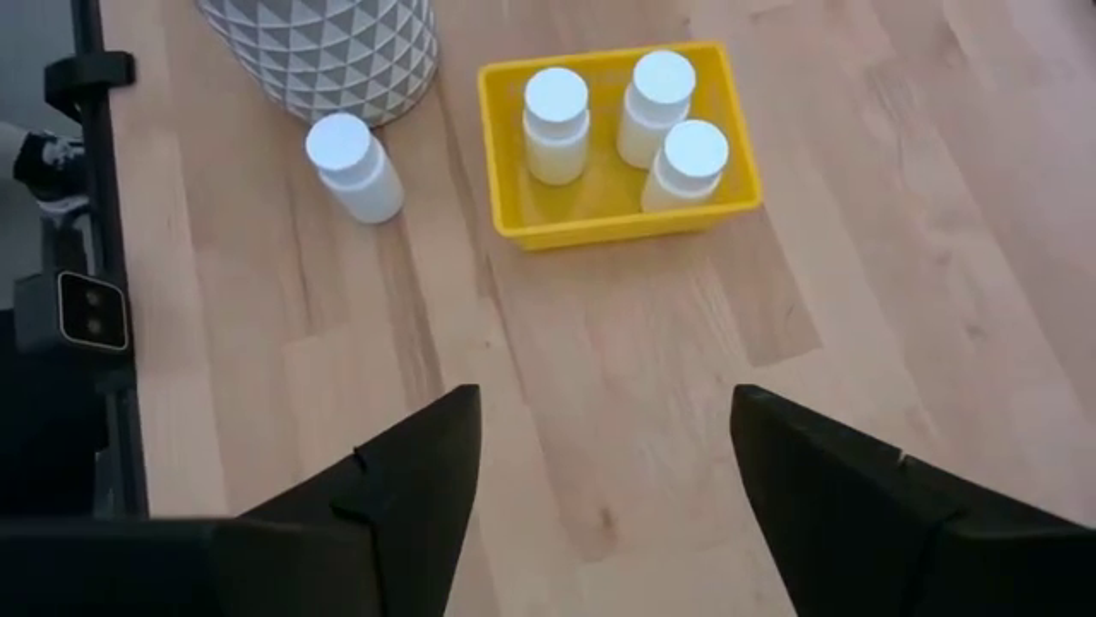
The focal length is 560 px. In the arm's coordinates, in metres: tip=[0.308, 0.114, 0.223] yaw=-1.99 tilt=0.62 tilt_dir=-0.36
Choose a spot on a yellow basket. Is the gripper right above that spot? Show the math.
Yellow basket: pixel (617, 146)
Going straight down, the gripper lands at: (584, 442)
Offset right in the picture ≈ 0.025 m
Offset up in the picture ≈ 0.194 m
Picture right, in the arm's axes = (cos(yaw), sin(yaw)) = (cos(-1.99), sin(-1.99)) = (-0.407, -0.913)
Picture up, in the arm's axes = (-sin(yaw), cos(yaw)) = (0.913, -0.407)
Move = offset right * picture right + offset up * picture up = 0.025 * (-0.407, -0.913) + 0.194 * (0.913, -0.407) = (0.167, -0.102) m
Target = tip + move = (0.308, 0.114) + (0.167, -0.102) = (0.475, 0.012) m
Length of the move = sqrt(0.167^2 + (-0.102)^2) = 0.196 m
Lined up (within 0.02 m)? 0.196 >= 0.02, so no
